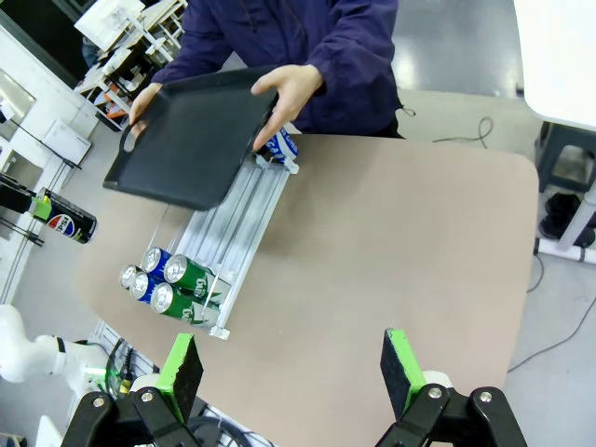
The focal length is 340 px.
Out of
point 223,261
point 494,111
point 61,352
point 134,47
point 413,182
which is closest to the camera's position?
point 413,182

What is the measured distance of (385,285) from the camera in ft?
1.713

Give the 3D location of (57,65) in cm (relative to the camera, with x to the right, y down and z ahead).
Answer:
(-313.6, -216.3, 319.6)

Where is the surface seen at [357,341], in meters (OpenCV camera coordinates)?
(0.091, 0.170, 0.503)

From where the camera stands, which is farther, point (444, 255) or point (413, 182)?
point (413, 182)

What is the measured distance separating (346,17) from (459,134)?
131.5cm

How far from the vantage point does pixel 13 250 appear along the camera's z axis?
314.3 centimetres

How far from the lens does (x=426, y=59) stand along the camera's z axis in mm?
1879

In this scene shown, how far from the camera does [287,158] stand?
2.252 ft

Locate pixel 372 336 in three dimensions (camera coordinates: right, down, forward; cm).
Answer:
(11.4, 16.0, 49.5)

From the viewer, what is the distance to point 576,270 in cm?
107.4

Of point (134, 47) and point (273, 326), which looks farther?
point (134, 47)

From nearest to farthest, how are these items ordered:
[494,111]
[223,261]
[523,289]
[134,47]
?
[523,289] → [223,261] → [494,111] → [134,47]

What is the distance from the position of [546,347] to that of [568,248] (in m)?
0.413

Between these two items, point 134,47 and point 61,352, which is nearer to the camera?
point 61,352

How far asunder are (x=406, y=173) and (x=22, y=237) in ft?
14.840

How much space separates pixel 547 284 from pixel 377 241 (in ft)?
3.530

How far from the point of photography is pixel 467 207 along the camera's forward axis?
513 millimetres

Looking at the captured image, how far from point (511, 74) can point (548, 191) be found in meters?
0.825

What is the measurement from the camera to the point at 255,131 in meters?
0.472

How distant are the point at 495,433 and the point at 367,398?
43.3 centimetres

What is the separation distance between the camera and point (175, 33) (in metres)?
3.168

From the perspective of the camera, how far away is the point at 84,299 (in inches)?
34.07
